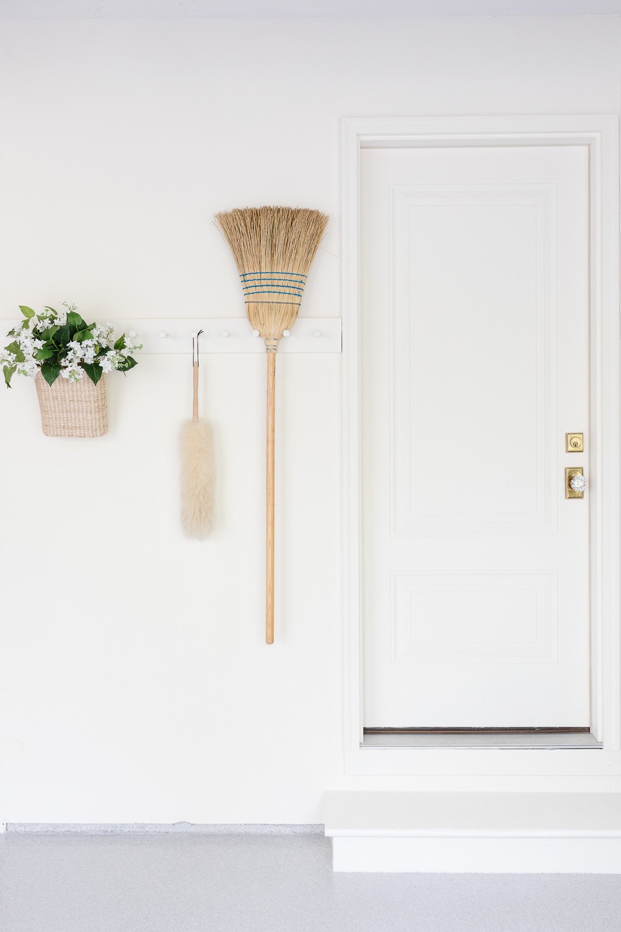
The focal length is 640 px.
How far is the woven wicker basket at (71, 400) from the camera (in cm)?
191.6
